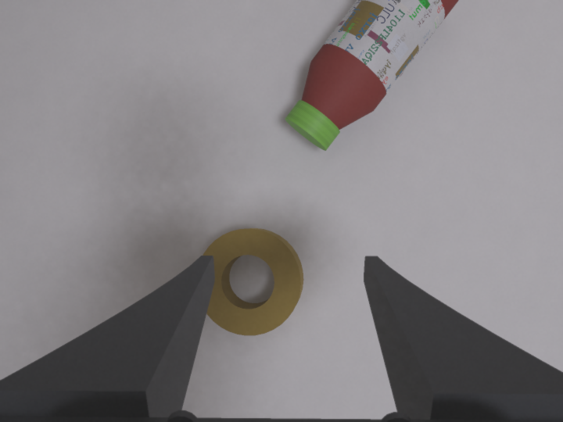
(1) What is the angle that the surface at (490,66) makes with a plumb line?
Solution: ~90 degrees
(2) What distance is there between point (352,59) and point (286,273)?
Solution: ~12.4 centimetres
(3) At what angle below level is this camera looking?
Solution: ~82 degrees
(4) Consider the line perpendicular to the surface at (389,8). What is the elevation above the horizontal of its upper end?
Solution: ~88 degrees
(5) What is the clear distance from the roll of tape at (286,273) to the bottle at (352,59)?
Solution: ~5.8 centimetres
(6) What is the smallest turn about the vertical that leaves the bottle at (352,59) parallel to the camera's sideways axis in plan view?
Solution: ~52 degrees
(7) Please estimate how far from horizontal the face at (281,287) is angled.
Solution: ~0 degrees
